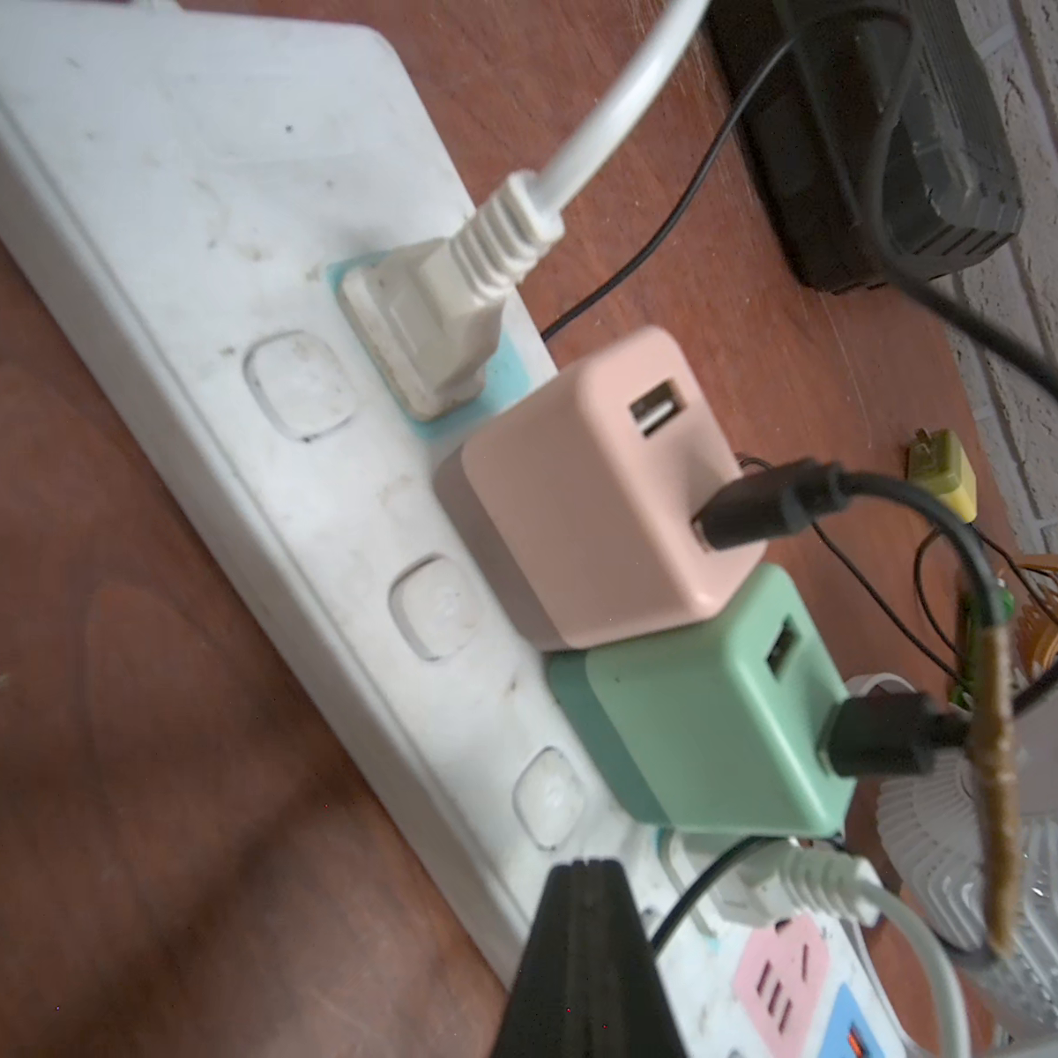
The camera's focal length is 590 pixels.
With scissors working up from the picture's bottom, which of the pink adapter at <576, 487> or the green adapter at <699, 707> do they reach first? The green adapter.
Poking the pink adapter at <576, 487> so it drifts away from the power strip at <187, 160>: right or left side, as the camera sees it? Left.
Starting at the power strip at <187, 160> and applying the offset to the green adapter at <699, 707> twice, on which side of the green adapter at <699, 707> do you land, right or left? Right.
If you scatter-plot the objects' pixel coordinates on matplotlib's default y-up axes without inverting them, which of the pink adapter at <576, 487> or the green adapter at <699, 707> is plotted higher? The green adapter.
